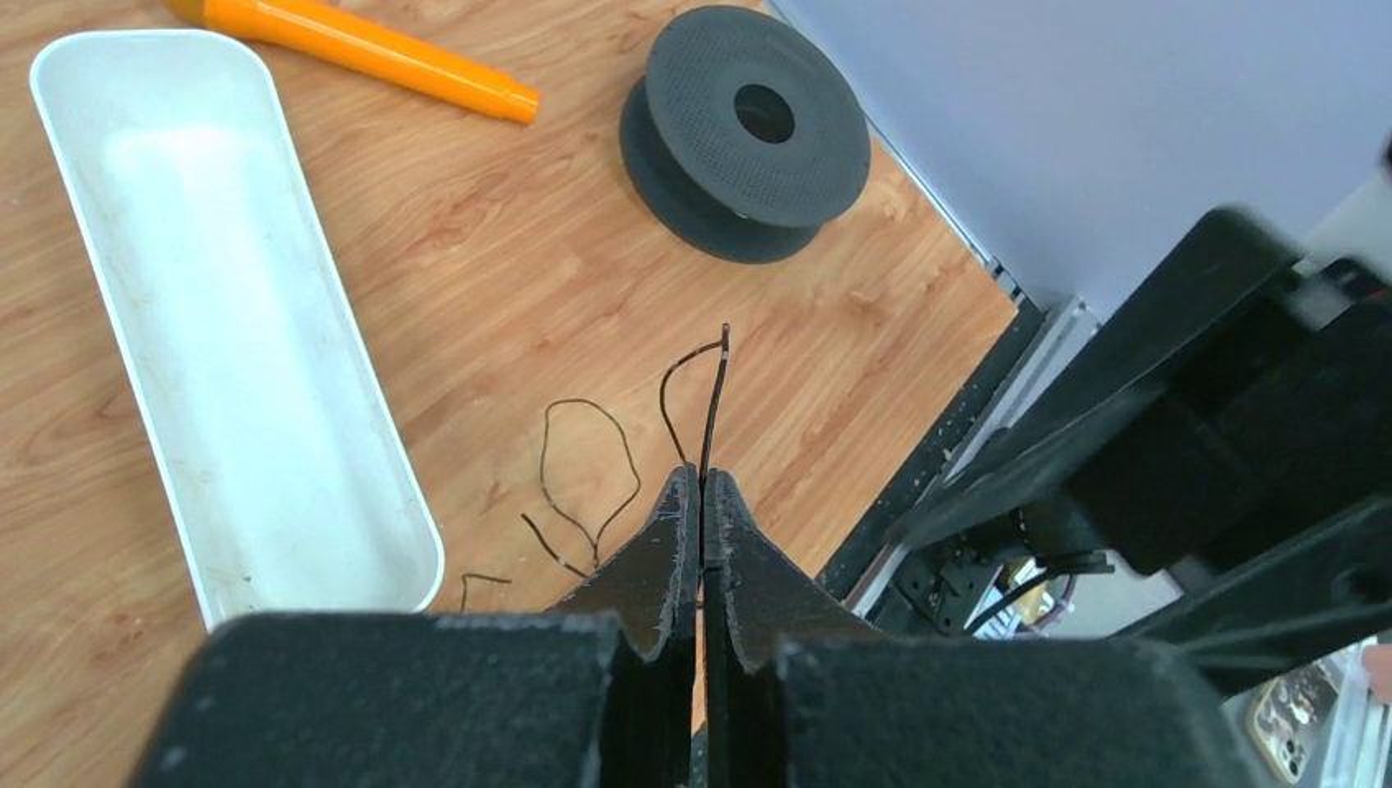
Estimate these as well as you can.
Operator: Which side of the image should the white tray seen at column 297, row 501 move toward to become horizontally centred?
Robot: right
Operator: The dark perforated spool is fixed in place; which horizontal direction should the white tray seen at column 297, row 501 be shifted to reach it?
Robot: right
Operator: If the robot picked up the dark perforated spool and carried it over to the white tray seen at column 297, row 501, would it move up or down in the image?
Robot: down
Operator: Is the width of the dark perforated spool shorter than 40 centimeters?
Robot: Yep
